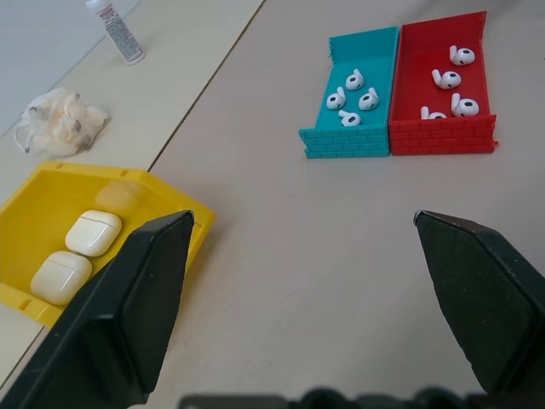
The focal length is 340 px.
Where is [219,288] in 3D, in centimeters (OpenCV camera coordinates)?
(-3.8, 5.9, 24.8)

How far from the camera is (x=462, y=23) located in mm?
301

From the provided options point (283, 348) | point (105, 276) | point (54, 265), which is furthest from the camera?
point (54, 265)

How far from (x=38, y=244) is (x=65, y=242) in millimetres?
21

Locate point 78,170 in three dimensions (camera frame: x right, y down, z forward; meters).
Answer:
(-0.157, -0.031, 0.271)

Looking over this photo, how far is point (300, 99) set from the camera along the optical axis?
346mm

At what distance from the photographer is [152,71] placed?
1.656 feet

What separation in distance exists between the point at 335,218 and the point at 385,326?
8.5 centimetres

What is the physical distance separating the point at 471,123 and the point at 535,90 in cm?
8.6

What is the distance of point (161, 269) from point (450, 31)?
1.155 ft

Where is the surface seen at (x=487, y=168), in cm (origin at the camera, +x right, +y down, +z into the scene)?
(15.1, -2.8, 23.1)

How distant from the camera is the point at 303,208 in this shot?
0.264 metres

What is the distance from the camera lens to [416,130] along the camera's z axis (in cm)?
24.1

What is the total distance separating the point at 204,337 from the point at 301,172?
150 mm

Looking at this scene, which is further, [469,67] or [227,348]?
[469,67]

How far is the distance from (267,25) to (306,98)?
0.654 feet

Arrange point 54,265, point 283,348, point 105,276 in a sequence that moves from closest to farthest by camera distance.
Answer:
point 105,276, point 283,348, point 54,265

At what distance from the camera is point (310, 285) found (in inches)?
8.92

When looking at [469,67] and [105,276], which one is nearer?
[105,276]

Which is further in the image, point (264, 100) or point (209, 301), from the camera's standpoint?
point (264, 100)

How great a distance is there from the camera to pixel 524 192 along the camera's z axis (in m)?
0.211

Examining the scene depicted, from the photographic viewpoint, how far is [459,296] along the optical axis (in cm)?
7.9

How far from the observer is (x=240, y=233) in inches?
10.63
